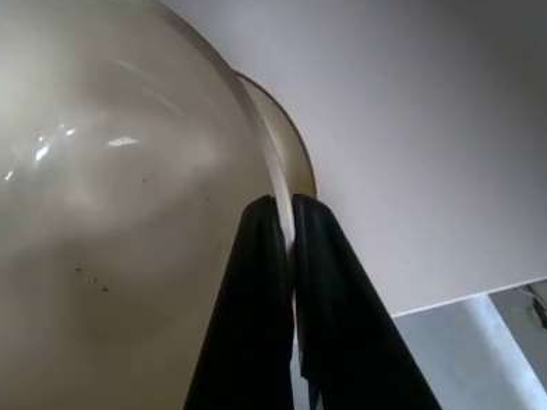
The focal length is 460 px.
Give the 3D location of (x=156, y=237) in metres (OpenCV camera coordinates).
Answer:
(-0.048, 0.014, 0.186)

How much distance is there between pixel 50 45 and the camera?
5.91 inches

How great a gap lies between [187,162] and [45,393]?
0.331 ft

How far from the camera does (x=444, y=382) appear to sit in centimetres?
53.3

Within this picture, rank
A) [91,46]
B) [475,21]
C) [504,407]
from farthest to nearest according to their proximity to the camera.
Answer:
[504,407], [475,21], [91,46]

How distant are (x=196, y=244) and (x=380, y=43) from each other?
13.8 centimetres

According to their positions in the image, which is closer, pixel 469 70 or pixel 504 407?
pixel 469 70

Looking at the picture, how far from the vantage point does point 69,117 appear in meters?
0.175

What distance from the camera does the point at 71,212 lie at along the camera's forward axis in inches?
7.24

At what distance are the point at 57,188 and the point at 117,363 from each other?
0.243 feet

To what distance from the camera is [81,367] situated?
170 millimetres

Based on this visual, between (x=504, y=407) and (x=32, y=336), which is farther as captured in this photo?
(x=504, y=407)

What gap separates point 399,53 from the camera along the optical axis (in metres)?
0.231

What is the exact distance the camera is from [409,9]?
233 millimetres

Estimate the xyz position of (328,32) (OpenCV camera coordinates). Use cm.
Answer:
(2.8, -8.8, 23.9)

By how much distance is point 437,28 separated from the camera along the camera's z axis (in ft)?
0.751

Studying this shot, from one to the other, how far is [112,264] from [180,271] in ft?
0.097

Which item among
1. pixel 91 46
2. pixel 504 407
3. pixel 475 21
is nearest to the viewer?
pixel 91 46

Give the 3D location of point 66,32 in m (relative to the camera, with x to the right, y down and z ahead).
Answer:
(-0.067, -0.055, 0.145)

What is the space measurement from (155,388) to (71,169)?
0.092 meters

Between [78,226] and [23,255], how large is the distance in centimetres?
2.4

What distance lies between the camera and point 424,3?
0.232 meters

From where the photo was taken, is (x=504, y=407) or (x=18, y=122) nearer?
(x=18, y=122)
